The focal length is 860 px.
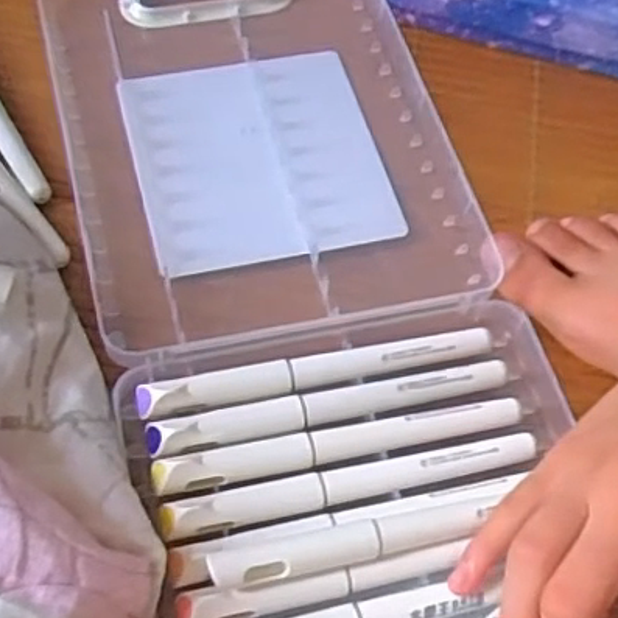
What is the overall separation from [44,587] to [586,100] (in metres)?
0.32

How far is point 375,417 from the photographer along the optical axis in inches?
12.00

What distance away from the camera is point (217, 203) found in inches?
14.12

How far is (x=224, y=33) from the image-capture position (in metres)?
0.41

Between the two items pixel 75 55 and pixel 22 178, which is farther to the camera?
pixel 75 55

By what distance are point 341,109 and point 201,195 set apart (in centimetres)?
7.9

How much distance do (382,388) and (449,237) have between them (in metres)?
0.09

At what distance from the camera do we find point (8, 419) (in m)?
0.28

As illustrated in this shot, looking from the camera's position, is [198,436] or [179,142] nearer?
[198,436]

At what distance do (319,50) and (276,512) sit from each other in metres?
0.23

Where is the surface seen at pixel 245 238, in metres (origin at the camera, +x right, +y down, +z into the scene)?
(-0.026, -0.028, 0.349)

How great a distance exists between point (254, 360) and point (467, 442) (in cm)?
8.2

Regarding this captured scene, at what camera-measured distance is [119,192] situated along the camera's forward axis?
35.8cm

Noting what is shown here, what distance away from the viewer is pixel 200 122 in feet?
1.25

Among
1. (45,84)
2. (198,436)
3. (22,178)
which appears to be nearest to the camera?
(198,436)

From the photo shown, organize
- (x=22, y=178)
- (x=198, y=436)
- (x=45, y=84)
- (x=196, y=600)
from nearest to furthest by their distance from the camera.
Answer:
(x=196, y=600), (x=198, y=436), (x=22, y=178), (x=45, y=84)

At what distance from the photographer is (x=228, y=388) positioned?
0.982 feet

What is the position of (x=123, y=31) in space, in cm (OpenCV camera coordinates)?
(-8.7, -13.0, 40.7)

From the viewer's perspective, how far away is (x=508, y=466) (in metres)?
0.30

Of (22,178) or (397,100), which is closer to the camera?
(22,178)

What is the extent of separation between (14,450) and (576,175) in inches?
10.34

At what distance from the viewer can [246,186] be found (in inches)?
14.36

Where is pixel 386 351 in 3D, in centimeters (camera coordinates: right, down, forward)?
(2.9, 1.6, 31.6)
